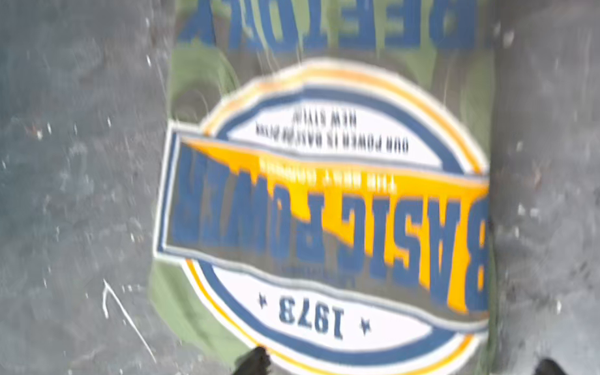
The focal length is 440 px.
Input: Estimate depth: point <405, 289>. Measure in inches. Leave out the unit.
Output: 6.8
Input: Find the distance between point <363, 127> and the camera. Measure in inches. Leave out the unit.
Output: 7.1
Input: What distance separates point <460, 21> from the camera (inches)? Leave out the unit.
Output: 6.0
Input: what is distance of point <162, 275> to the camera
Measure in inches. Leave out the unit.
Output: 9.9
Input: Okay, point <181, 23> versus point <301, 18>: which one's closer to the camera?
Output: point <301, 18>
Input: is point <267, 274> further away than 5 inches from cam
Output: Yes.
